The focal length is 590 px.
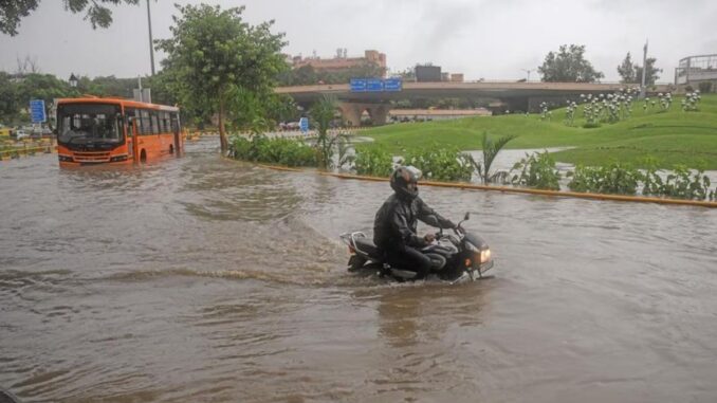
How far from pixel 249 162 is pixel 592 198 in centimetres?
1390

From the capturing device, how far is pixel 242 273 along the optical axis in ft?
25.0

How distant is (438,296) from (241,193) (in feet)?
30.4

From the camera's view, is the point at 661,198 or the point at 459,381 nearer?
the point at 459,381

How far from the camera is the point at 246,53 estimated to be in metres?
27.0

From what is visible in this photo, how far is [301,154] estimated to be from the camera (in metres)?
20.6

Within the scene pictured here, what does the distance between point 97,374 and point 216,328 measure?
49.3 inches

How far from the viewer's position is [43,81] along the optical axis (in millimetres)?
57625

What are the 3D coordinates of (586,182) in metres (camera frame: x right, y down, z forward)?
(5.24, -0.44, 13.67)

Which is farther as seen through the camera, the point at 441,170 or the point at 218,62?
the point at 218,62

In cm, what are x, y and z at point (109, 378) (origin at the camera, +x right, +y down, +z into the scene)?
(-194, 138, 463)

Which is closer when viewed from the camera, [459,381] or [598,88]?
[459,381]

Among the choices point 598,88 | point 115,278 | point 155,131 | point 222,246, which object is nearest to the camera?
point 115,278

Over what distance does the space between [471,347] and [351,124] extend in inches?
2977

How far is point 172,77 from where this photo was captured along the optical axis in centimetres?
2936

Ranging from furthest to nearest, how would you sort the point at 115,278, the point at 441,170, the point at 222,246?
the point at 441,170 → the point at 222,246 → the point at 115,278

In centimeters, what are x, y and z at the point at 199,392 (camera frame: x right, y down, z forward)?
(-118, 142, 442)

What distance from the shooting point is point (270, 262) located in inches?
323

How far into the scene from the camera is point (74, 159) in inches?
842

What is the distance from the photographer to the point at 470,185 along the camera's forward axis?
14.9m

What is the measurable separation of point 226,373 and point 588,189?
11087mm

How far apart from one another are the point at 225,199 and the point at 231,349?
29.4 ft

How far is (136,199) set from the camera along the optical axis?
13.9 metres
